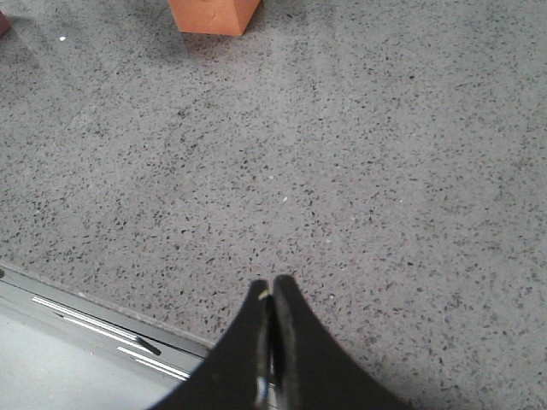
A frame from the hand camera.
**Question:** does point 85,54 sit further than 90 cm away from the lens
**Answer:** no

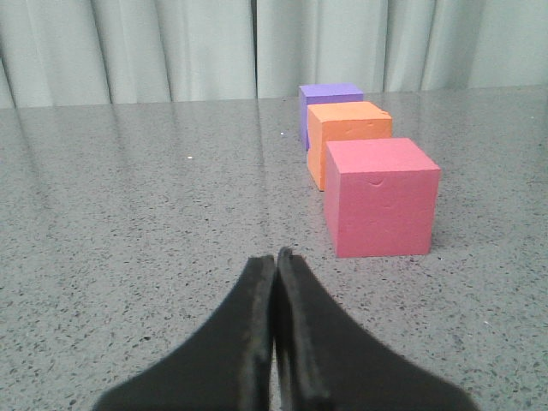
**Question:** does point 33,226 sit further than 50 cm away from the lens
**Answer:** no

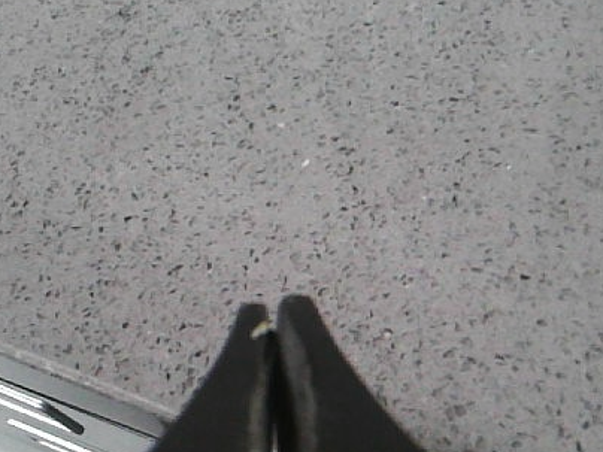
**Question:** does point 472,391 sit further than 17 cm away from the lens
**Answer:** yes

